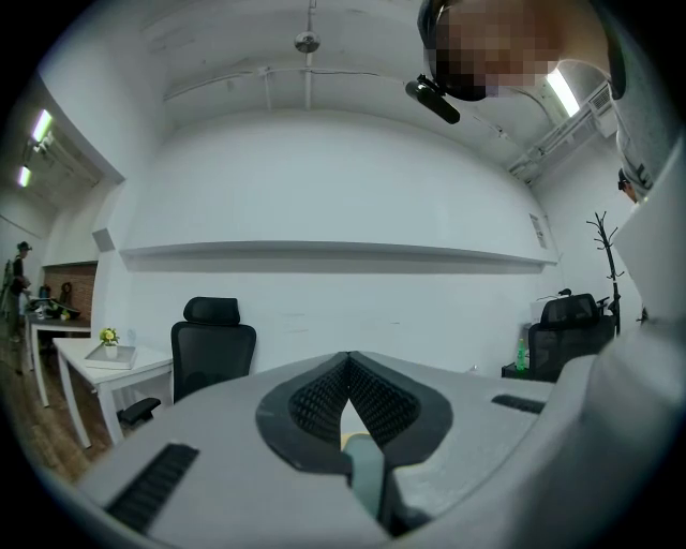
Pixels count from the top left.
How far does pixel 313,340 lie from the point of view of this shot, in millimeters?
955
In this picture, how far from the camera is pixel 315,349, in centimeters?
94.5
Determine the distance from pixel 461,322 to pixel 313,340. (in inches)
45.7
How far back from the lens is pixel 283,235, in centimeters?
93.0
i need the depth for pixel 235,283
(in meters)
0.966
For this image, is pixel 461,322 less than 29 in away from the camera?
no
